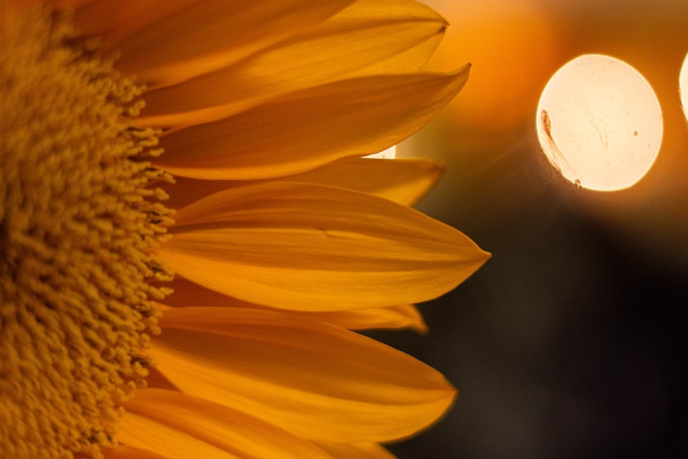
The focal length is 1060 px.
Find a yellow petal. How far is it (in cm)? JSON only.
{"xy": [318, 249], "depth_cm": 20.4}
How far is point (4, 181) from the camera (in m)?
0.181
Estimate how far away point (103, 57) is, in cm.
19.5
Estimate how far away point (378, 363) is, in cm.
20.6
